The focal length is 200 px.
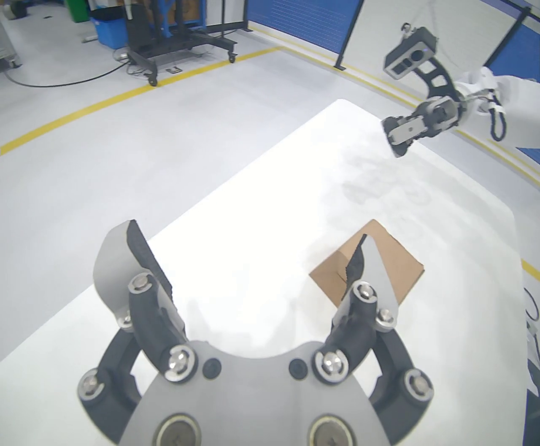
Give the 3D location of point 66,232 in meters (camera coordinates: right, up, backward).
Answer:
(-0.866, -0.025, -0.870)

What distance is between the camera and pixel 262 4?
8.347 ft

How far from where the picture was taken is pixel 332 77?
7.647ft

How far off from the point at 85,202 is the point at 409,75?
3245mm

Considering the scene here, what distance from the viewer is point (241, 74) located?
197.3 cm

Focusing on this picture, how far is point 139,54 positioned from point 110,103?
0.516 metres

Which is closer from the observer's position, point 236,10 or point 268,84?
point 268,84

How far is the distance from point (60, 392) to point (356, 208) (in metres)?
0.458

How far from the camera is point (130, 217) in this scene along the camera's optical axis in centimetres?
95.5

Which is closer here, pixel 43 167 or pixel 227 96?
pixel 43 167

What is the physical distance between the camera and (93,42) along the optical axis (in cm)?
199.8

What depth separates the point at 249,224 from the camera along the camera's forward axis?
309 mm

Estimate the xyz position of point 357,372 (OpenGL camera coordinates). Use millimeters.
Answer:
(116, -169, -225)

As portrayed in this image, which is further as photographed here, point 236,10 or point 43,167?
point 236,10

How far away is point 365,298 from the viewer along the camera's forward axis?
80mm

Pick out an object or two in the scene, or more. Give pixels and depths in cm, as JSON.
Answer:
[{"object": "carton", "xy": [394, 257], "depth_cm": 22.9}]

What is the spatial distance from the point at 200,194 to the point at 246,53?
7.459 ft

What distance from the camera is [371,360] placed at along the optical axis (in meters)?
0.236
